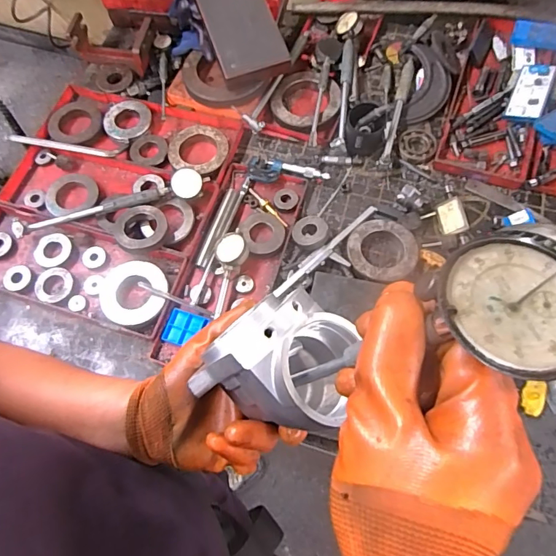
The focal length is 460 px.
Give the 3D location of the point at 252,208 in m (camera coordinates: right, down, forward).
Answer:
(-0.054, -0.129, 0.844)

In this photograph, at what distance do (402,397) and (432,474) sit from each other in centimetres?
3.2

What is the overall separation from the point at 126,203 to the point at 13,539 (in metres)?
0.675

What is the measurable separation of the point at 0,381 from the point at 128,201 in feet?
1.690

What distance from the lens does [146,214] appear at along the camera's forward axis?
82.2cm

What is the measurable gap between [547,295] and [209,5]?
927 mm

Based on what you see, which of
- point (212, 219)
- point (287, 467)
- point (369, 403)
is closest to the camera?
point (369, 403)

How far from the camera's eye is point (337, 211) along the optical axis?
2.796 feet

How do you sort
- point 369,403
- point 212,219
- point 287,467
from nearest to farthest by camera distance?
1. point 369,403
2. point 212,219
3. point 287,467

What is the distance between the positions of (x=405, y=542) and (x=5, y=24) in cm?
203.0

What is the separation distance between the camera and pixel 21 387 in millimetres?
396

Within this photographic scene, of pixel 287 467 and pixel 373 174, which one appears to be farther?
pixel 287 467

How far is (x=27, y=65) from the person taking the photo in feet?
6.222

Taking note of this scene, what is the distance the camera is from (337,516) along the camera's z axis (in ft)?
0.699

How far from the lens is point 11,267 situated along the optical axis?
0.807 metres

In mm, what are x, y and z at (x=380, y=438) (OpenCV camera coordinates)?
(42, 68, 204)

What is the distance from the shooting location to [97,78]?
1005 mm

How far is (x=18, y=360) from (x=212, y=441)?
211 mm

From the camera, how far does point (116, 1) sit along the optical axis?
3.183 ft

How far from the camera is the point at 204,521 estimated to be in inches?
15.88

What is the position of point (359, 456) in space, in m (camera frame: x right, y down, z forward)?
(0.034, 0.077, 0.207)

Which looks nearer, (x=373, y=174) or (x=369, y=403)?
(x=369, y=403)

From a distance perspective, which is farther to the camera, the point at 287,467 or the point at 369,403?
the point at 287,467
